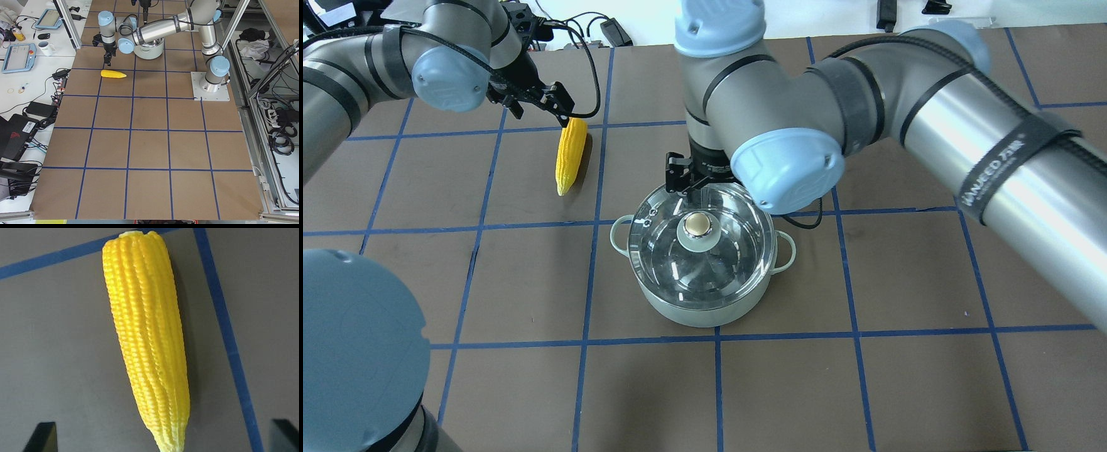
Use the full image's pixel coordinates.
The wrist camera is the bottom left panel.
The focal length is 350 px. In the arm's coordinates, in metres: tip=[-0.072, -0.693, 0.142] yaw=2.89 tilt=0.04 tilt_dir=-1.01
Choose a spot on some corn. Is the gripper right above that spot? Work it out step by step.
Corn: at (150, 340)
Spot straight below the gripper: (153, 373)
Error right in the image ≈ -0.003 m
Error up in the image ≈ 0.025 m
Image right, in the arm's axes = (cos(yaw), sin(yaw)) = (cos(2.89), sin(2.89)) = (-0.969, 0.249)
Image up, in the arm's axes = (-sin(yaw), cos(yaw)) = (-0.249, -0.969)
Move = error right × image right + error up × image up = -0.003 × (-0.969, 0.249) + 0.025 × (-0.249, -0.969) = (-0.003, -0.025) m
New position = tip + move = (-0.072, -0.693) + (-0.003, -0.025) = (-0.075, -0.718) m
Distance to move = √((-0.003)² + (-0.025)²) = 0.025 m
Lined up (within 0.02 m)? 0.025 ≥ 0.02, so no
